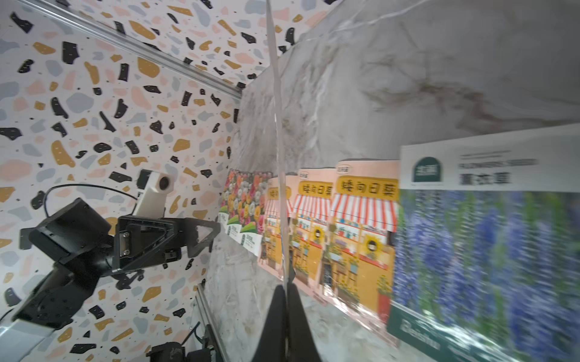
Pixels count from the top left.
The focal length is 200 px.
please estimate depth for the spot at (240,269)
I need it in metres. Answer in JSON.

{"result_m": 0.500}

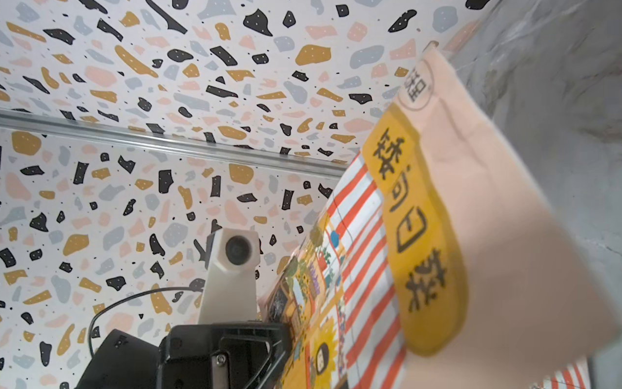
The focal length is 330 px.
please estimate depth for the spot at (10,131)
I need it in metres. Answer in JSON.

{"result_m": 0.806}

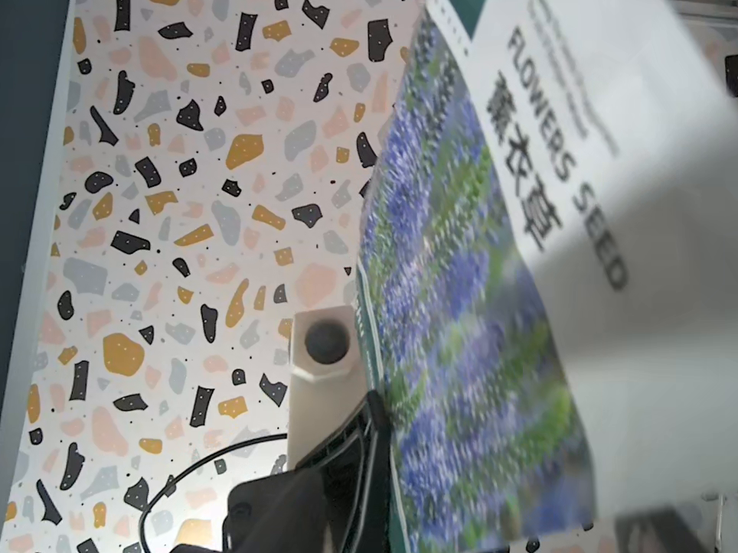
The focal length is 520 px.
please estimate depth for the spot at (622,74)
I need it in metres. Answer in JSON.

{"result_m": 0.056}

